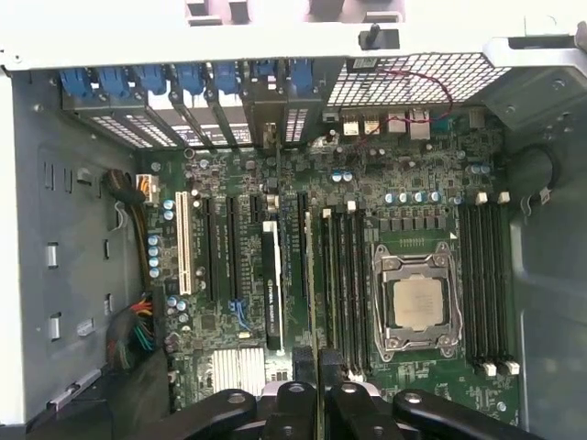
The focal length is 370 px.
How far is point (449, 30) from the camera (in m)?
0.172
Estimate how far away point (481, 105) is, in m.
0.295
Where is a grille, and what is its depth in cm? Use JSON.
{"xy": [465, 72], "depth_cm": 23.0}
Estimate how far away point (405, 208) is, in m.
0.322
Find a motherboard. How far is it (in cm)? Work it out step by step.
Pixel: (361, 249)
Edges: (161, 299), (509, 267)
Size in the image = sqrt((509 - 161)**2 + (299 - 267)**2) = 349 px
Physical size ~ 30.6 cm
Distance from the camera = focal length * physical size / size in the image = 370 * 30.6 / 349 = 32.4 cm
